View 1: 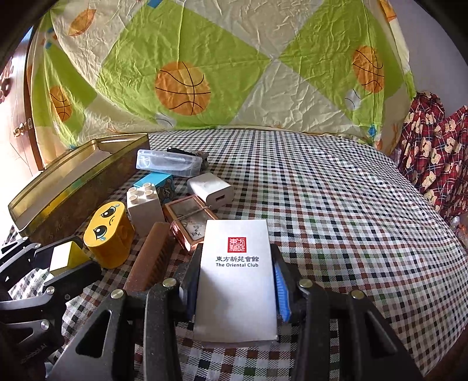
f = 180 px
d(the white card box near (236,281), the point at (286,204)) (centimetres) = 14
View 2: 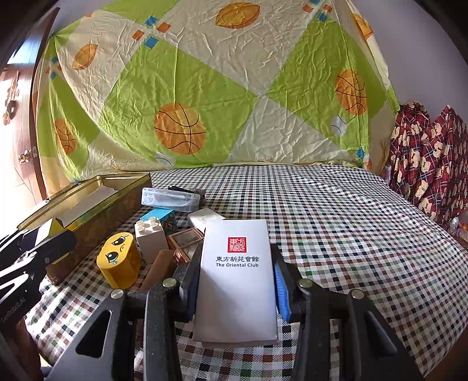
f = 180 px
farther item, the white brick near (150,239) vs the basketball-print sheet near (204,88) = basketball-print sheet
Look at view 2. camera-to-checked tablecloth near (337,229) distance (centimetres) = 22
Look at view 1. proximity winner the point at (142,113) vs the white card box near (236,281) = white card box near (236,281)
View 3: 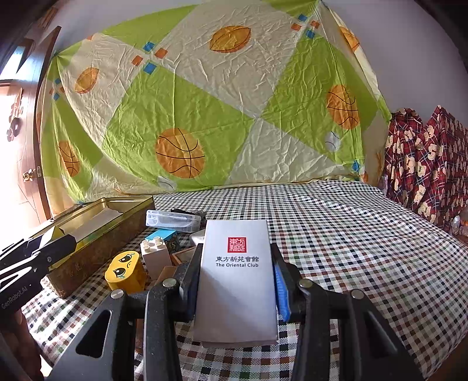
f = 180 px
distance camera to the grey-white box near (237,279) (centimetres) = 9
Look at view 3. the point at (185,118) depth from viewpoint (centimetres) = 47
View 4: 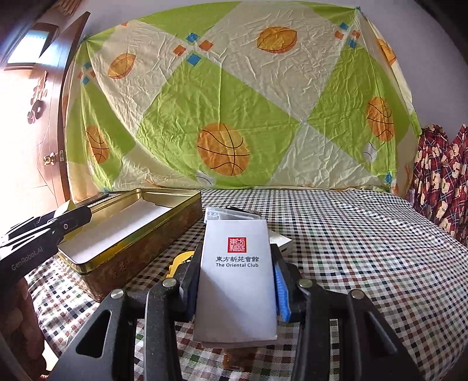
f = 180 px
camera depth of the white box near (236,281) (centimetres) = 9
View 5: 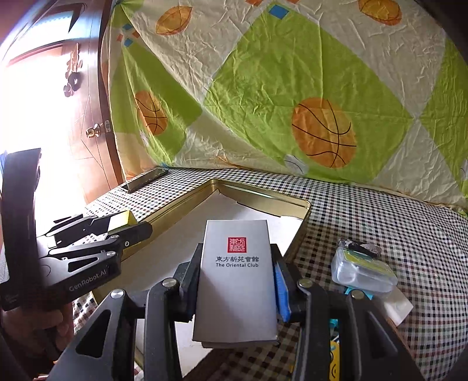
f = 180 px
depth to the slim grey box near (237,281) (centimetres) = 9
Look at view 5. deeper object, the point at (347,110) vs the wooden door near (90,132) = wooden door near (90,132)
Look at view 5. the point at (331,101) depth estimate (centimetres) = 30
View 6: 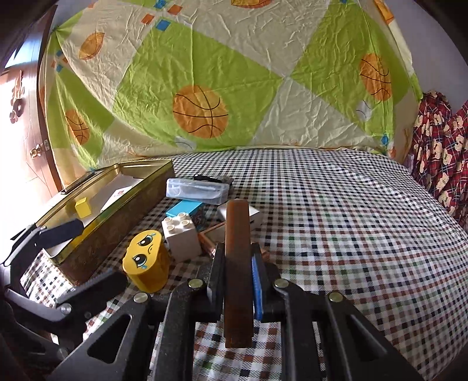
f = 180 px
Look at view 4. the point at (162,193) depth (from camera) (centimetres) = 40
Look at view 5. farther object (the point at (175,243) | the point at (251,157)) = point at (251,157)
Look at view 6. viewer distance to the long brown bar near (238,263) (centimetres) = 10
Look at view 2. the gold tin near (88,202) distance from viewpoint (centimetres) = 31
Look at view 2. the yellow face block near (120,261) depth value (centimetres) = 14
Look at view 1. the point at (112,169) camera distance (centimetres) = 22
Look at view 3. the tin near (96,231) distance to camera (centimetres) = 20
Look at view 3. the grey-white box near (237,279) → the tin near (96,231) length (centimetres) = 23
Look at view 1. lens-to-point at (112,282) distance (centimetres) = 11
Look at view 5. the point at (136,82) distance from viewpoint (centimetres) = 44
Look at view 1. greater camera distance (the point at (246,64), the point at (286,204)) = point at (246,64)
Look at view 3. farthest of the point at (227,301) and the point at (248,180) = point at (248,180)
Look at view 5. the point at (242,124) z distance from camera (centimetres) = 41
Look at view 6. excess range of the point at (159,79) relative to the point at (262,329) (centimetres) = 27
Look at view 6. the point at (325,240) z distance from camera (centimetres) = 19
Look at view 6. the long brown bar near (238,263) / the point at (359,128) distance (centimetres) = 54
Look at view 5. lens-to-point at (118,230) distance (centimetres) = 14
